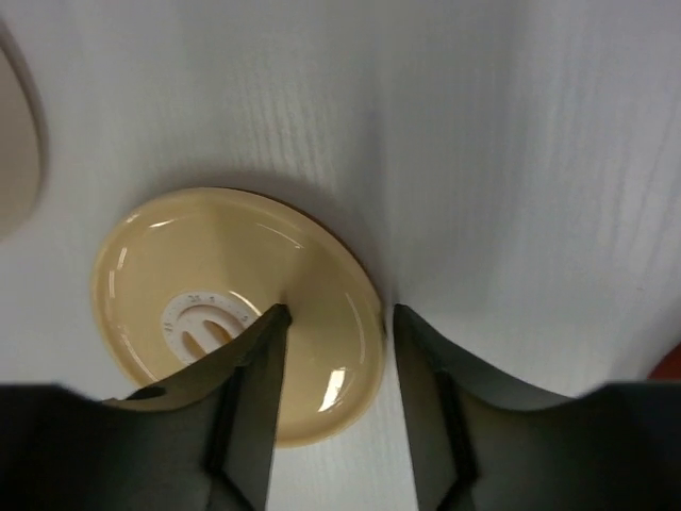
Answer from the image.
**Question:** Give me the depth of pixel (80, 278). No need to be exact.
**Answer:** 17 cm

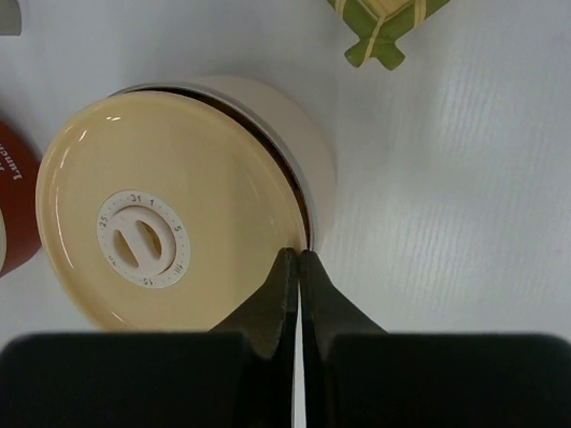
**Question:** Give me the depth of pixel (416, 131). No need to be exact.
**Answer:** 20 cm

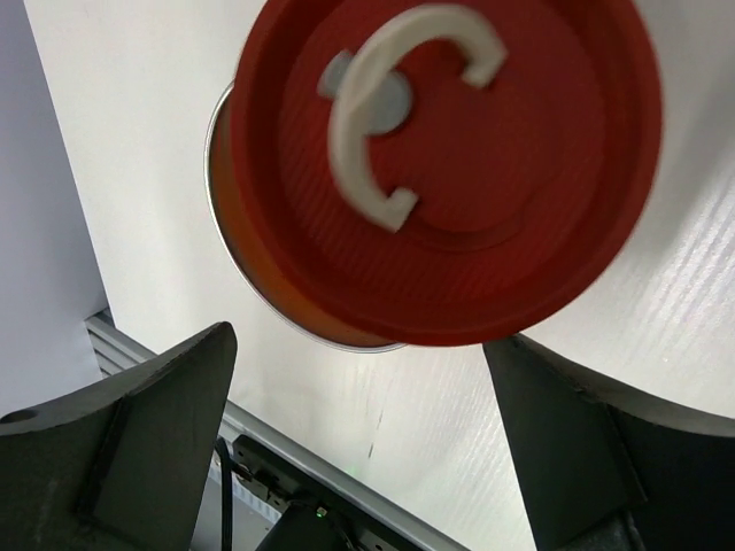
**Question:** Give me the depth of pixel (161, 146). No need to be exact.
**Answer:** 27 cm

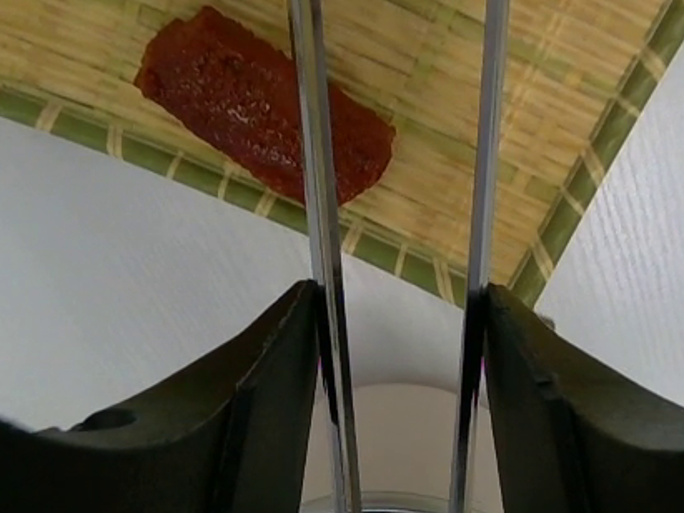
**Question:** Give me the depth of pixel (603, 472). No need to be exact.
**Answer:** 6 cm

